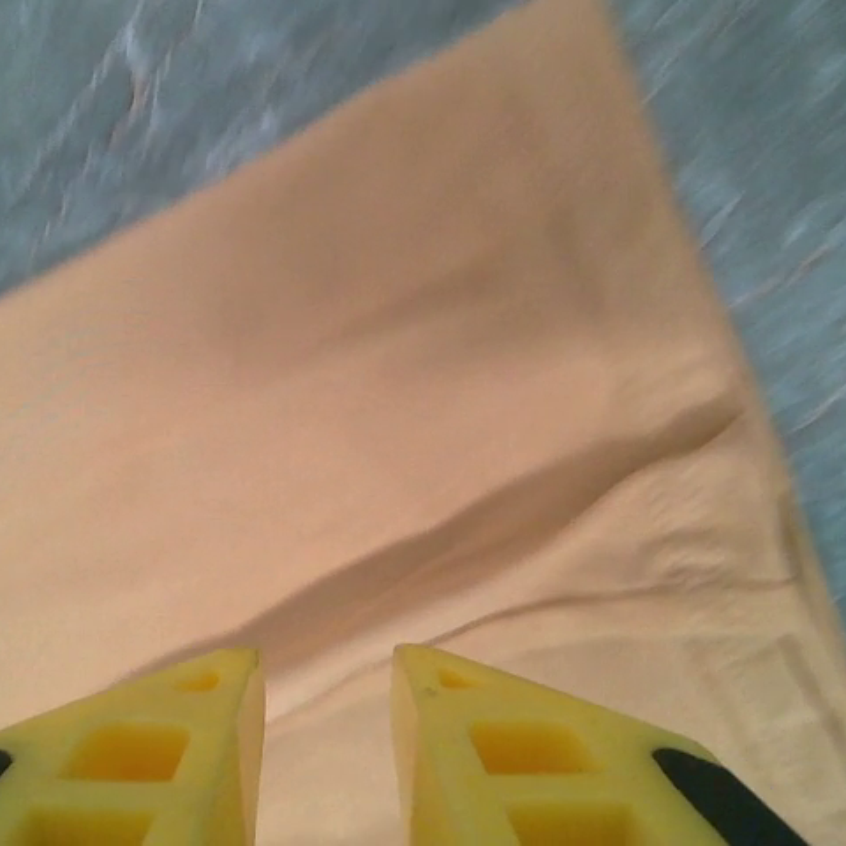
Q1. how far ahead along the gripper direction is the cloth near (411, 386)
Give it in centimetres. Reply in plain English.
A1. Depth-wise, along the approach, the cloth near (411, 386) lies in front of the fingers by 6.5 cm.

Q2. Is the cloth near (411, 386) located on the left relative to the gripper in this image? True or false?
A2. false

